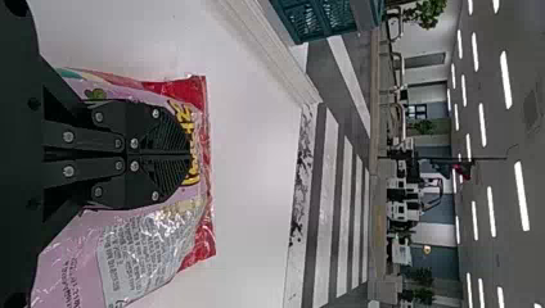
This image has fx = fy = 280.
[request] Point <269, 245> and point <473, 222>: which is further from the camera? Reply in plain English.
[reply] Between point <269, 245> and point <473, 222>, the object deeper in the scene is point <473, 222>.
[request] distance from camera to point <491, 244>, in feet? Reply in plain English.
[reply] The picture puts point <491, 244> at a depth of 23.4 feet.
[request] Point <383, 135> is how far from the camera, in feet? Reply in plain English.
[reply] The camera is separated from point <383, 135> by 25.3 feet.
[request] Need depth of point <404, 181> from the camera. [feet] Reply in plain English.
[reply] Measured from the camera, point <404, 181> is 28.3 feet away.
[request] Estimate the real-world distance between point <404, 181> and point <473, 222>. [feet] Reply in plain English.
[reply] The 3D distance between point <404, 181> and point <473, 222> comes to 9.7 feet.
[request] For this image, determine the depth of point <465, 214>. [feet] Reply in plain English.
[reply] The picture puts point <465, 214> at a depth of 34.2 feet.
[request] Depth estimate for point <527, 265>, please. [feet] Reply in plain English.
[reply] In this image, the depth of point <527, 265> is roughly 16.1 feet.
